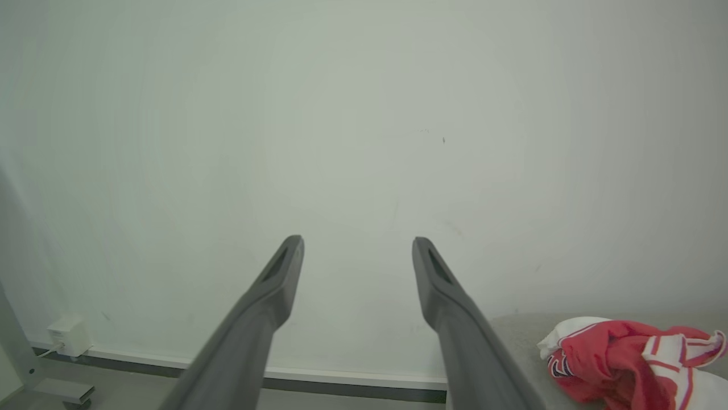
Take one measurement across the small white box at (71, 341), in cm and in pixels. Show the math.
Actual span ≈ 11.8 cm
Endpoints: (62, 318), (78, 356)
Apparent span = √((78 − 62)² + (356 − 318)²) = 41 px
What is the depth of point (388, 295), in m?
0.589
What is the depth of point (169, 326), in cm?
71.1
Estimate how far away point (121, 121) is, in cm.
55.6
